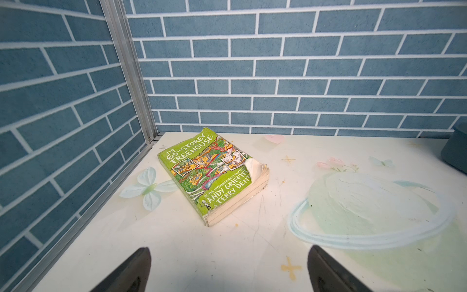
**Question:** Forward distance along the gripper's pointing direction, fingertips to the green paperback book at (x=212, y=174)? No need to be exact. Tell me briefly.
**Answer:** 17 centimetres or so.

**Question:** State whether the green paperback book at (x=212, y=174) appears left or right of the gripper. Tell me briefly.
**Answer:** That's left.

